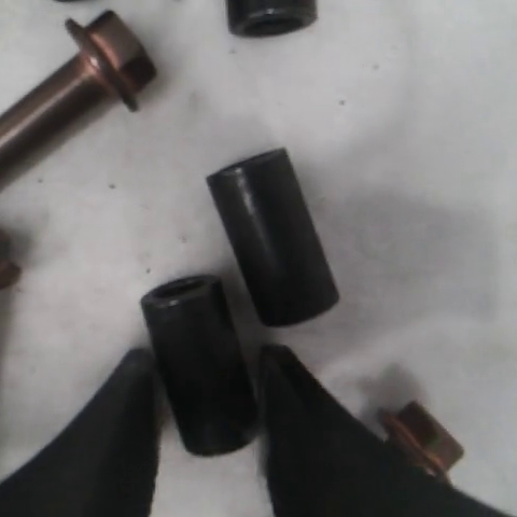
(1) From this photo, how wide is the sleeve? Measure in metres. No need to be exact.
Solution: 0.02 meters
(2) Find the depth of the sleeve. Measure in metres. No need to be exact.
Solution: 0.10 meters
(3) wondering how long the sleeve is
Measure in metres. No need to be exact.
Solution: 0.04 meters
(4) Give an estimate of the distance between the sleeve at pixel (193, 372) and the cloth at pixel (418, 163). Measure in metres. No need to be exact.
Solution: 0.07 meters
